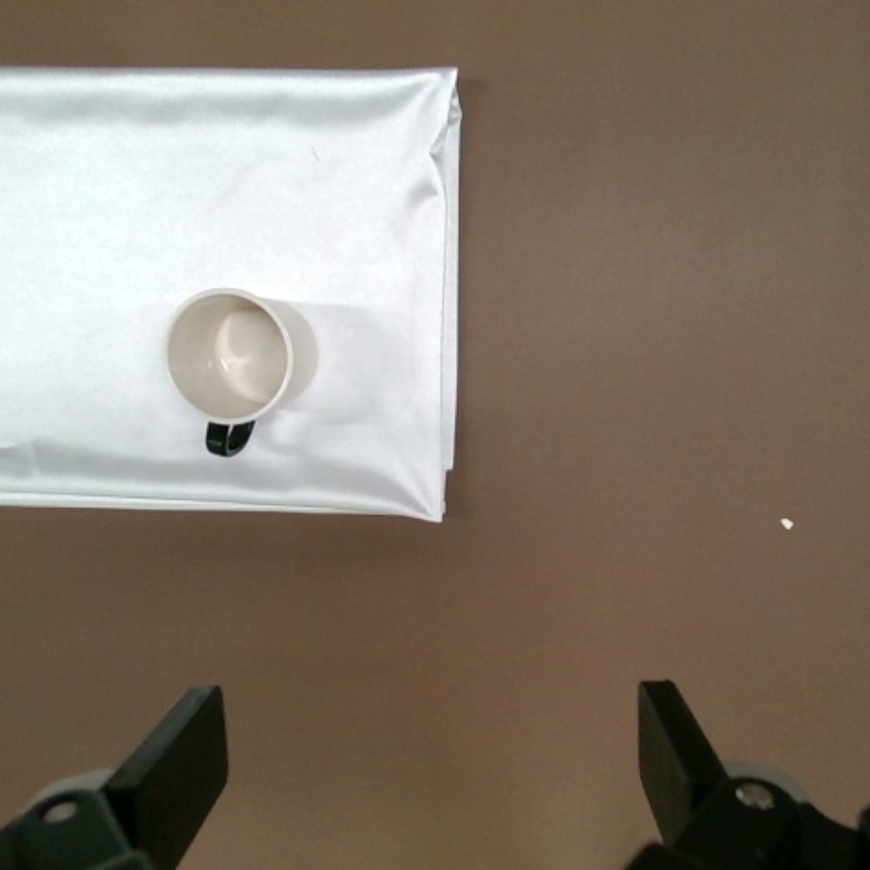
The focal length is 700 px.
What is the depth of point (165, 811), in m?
0.120
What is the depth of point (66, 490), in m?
0.583
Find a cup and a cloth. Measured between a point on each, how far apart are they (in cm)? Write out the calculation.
Cup: at (241, 348), depth ≈ 57.2 cm
Cloth: at (75, 200), depth ≈ 56.1 cm
Offset in the image plane ≈ 17.8 cm
Depth offset = 57.2 - 56.1 = 1.1 cm
Total distance = √(offset in the image plane² + depth offset²) = √(17.8² + 1.1²) = 17.8 cm
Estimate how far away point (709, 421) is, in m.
0.569
